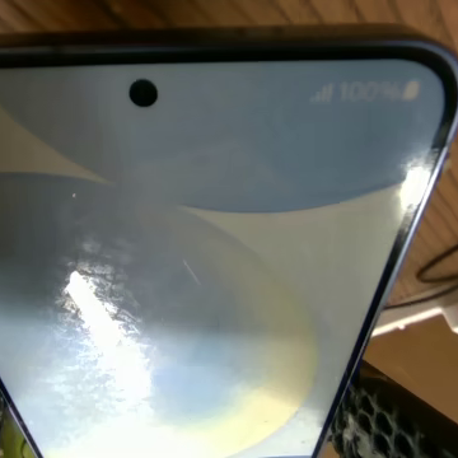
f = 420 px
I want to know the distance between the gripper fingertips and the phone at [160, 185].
Something like 2.1 inches.
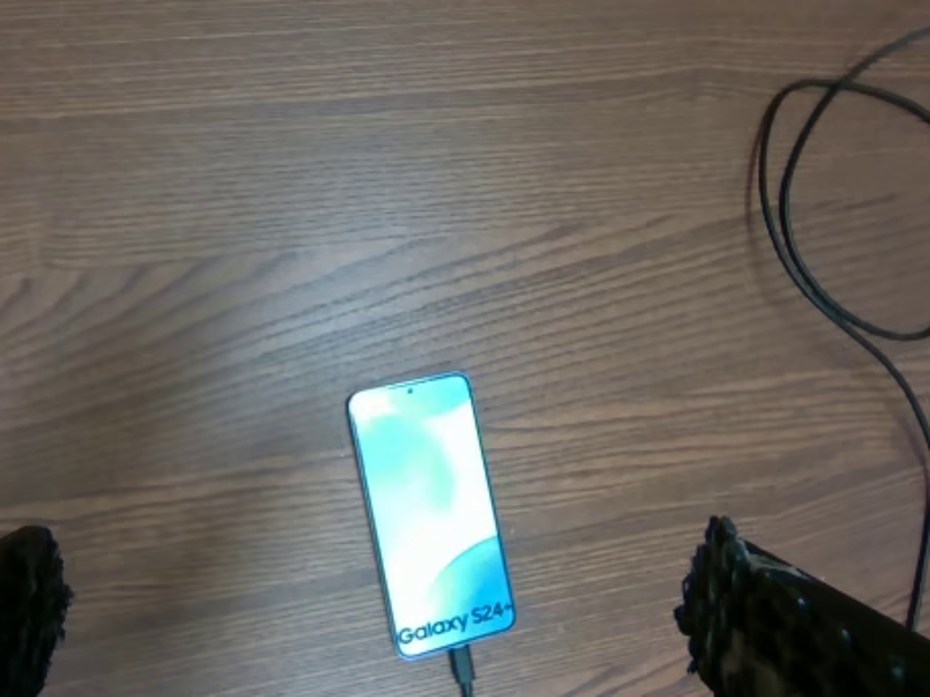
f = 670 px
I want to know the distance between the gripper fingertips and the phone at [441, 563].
Something like 12.4 inches.
